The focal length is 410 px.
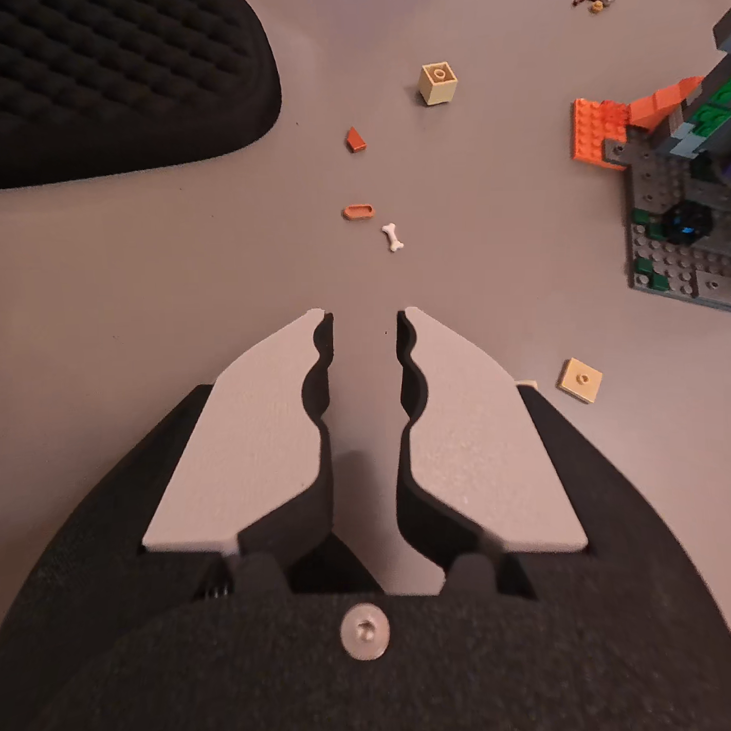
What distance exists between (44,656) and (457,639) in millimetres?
50

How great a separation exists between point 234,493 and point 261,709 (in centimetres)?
3.2

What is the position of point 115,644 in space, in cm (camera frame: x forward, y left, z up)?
(5.4, 3.1, -3.5)

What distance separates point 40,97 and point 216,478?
0.724 feet

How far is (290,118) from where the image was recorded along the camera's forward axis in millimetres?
223

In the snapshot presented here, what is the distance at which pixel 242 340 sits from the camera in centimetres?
18.3

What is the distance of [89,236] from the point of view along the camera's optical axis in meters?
0.188

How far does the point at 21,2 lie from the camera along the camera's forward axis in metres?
0.200

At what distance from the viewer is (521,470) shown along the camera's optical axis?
0.075 meters

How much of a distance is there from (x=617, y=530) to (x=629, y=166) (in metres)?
0.248

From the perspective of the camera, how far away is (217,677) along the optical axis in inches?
1.88

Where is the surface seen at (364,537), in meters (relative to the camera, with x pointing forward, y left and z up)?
(0.165, 0.000, -0.066)

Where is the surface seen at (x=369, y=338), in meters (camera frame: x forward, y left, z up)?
(0.190, -0.002, 0.013)

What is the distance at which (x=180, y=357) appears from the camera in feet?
0.582

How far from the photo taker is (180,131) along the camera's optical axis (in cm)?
19.3

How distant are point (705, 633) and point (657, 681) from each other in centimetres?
1.4

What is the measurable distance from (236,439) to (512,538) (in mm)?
52

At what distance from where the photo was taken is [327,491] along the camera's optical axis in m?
0.075
